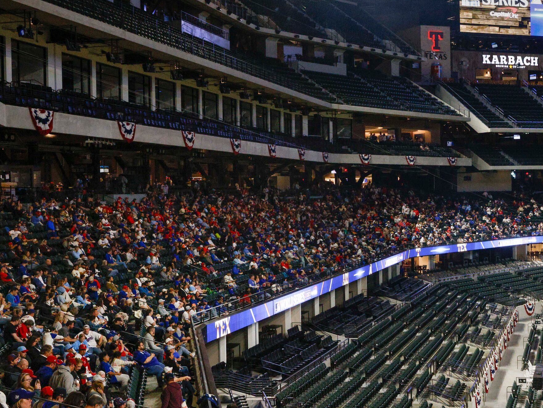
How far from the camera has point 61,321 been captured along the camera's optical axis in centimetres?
1135

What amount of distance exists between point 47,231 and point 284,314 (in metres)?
10.0

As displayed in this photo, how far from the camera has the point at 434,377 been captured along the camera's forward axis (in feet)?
71.6

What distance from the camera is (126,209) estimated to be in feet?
67.7

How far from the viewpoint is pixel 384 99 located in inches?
1751

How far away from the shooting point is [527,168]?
46.7 metres

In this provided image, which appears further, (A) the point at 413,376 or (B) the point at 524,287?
(B) the point at 524,287

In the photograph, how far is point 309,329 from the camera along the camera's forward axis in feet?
81.3

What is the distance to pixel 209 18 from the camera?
116 feet

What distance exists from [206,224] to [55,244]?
26.9ft

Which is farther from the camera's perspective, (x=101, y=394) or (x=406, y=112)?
(x=406, y=112)

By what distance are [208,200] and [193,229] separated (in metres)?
4.77

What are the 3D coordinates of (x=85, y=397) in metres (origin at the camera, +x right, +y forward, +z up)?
(-2.04, 7.66, -2.12)

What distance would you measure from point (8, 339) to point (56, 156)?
15041mm

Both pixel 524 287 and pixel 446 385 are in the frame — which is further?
pixel 524 287

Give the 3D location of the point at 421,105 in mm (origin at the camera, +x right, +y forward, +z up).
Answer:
(9737, 45699, 6337)

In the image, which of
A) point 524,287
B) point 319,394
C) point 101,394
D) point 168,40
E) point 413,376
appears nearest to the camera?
point 101,394

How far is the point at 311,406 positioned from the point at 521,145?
127 feet

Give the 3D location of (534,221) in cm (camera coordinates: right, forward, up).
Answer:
(1631, 4373, -107)

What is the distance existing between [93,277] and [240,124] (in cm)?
2196

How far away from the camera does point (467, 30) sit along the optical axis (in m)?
46.3

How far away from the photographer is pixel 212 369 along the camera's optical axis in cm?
1875

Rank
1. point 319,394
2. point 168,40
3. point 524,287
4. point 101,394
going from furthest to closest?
point 524,287
point 168,40
point 319,394
point 101,394
